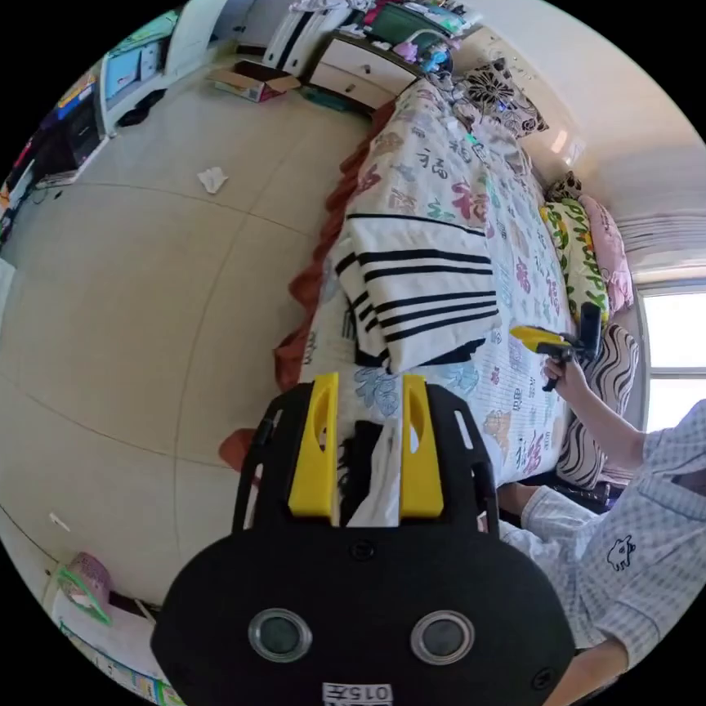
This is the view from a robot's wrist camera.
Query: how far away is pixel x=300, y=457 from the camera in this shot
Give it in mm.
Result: 75
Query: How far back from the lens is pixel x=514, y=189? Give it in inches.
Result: 32.8
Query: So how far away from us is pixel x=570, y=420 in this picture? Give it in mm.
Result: 1001
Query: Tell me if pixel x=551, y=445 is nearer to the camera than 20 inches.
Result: no
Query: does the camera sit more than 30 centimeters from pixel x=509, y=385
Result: yes
